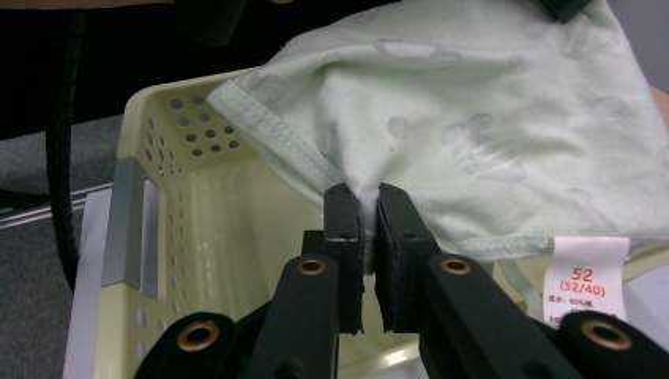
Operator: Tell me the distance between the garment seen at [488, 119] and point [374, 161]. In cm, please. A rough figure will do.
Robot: 5 centimeters
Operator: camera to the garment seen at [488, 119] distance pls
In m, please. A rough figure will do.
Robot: 0.12 meters
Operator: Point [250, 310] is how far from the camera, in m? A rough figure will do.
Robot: 0.22 meters
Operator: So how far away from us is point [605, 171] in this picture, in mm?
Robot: 110 millimeters
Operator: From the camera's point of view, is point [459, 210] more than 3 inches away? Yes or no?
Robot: yes
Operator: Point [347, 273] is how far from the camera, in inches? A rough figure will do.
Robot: 3 inches
